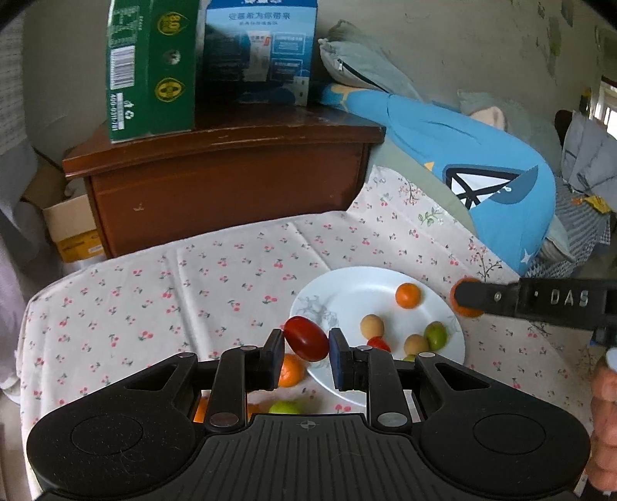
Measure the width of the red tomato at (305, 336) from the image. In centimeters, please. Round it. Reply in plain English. Probably around 2 cm.
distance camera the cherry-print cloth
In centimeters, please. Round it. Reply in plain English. 34 cm or so.
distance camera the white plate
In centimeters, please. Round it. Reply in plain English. It's 35 cm away.
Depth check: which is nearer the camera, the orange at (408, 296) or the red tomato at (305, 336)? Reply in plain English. That would be the red tomato.
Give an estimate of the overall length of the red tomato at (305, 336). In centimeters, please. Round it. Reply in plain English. It's about 3 cm long.
